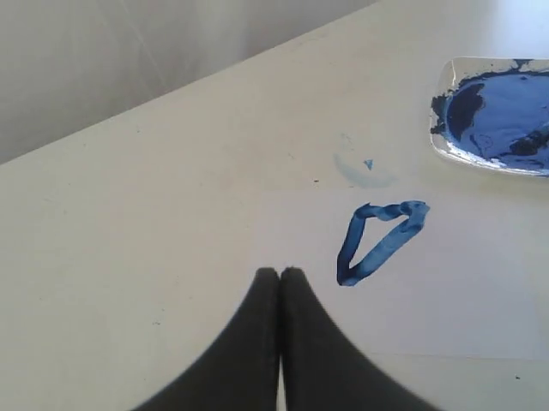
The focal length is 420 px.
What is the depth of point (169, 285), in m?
0.506
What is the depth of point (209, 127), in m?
0.712
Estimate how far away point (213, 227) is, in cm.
55.6
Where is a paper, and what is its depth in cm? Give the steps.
Location: (450, 295)
Endpoints: (252, 266), (525, 278)
Apparent size = √((525 − 252)² + (278 − 266)²) = 273 px
True size ≈ 28.6 cm
Distance = focal length × true size / apparent size = 420 × 28.6 / 273 = 44.0 cm
